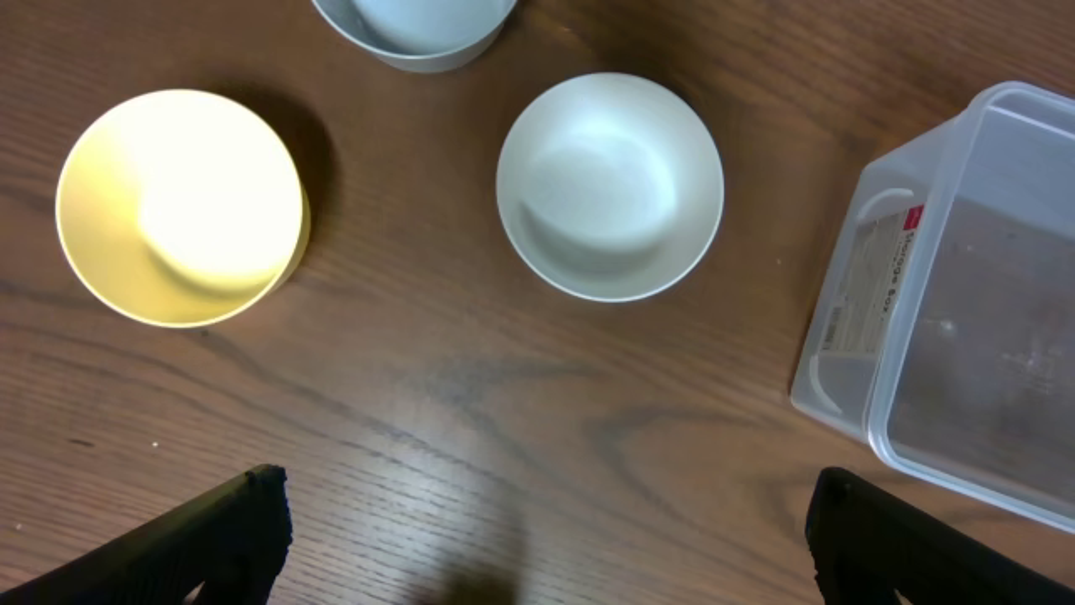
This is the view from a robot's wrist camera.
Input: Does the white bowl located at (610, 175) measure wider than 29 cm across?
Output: no
